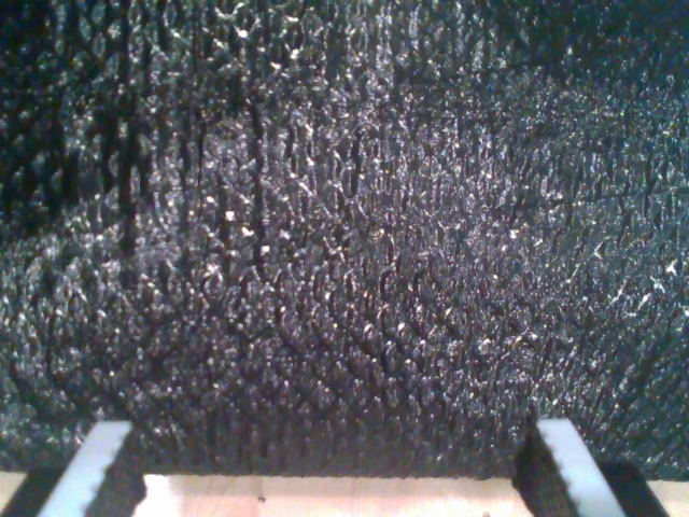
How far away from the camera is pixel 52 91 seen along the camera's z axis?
22.9cm

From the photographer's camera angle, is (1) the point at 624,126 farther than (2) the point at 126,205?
Yes

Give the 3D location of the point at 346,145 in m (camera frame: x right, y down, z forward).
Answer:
(0.000, -0.044, 0.244)

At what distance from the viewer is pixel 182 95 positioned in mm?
237

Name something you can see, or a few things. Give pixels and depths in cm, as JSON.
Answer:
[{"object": "black bubble mat", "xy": [345, 248], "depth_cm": 24.2}]

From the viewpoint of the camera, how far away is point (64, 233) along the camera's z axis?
226mm

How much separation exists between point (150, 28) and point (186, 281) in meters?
0.092

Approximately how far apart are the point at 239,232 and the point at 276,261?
1.7 cm

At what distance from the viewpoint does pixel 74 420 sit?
0.228 m

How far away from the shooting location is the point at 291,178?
0.787 feet

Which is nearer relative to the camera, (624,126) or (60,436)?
(60,436)

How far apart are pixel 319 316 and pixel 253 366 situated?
0.030m

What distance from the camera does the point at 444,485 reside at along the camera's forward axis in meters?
0.327

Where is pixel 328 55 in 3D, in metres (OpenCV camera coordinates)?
(-0.006, -0.078, 0.246)

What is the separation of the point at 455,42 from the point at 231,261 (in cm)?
12.0

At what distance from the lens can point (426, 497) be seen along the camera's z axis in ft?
1.067

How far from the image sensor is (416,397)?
0.245 meters
